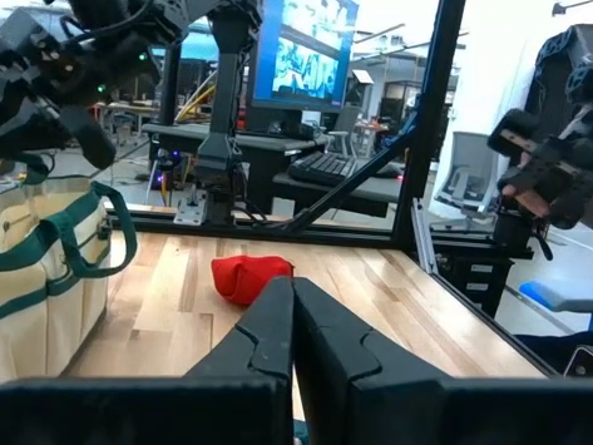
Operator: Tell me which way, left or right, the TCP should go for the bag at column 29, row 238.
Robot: Left, I think.
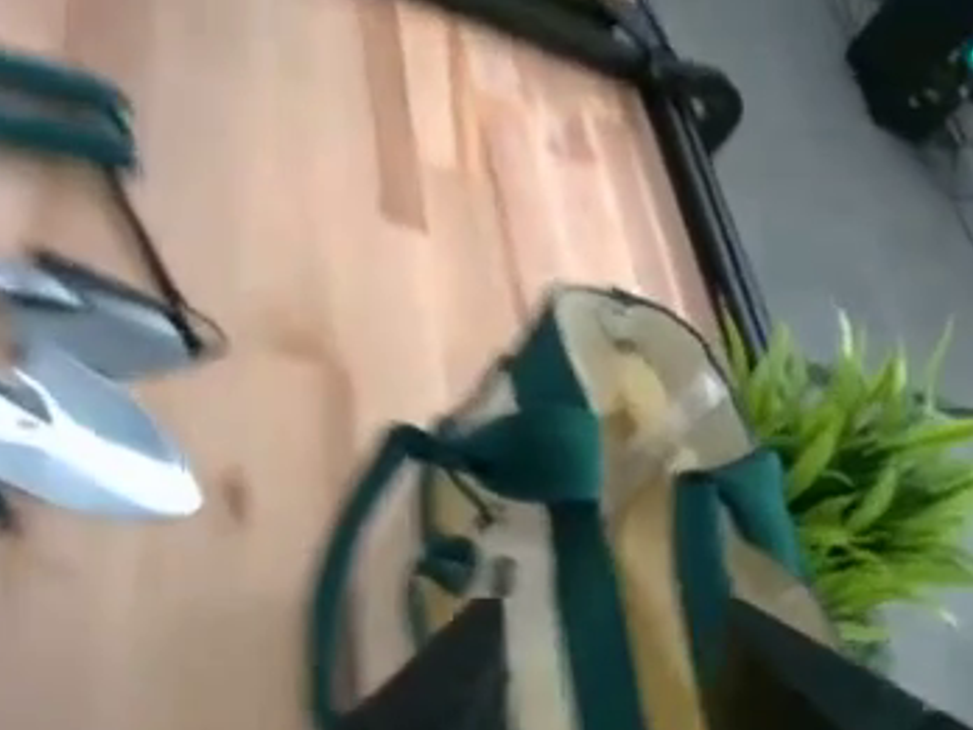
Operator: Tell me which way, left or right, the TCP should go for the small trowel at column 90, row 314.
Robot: Left, I think.
